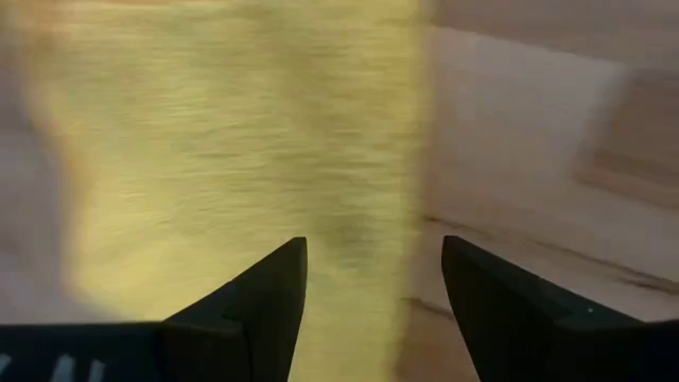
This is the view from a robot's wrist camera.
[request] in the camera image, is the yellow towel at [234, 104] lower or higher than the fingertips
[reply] higher
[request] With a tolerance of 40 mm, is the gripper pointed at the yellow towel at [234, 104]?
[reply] no
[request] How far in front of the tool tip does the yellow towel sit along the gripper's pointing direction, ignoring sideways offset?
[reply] 44 mm
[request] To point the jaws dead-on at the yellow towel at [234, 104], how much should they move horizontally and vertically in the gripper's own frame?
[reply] left 55 mm; up 40 mm
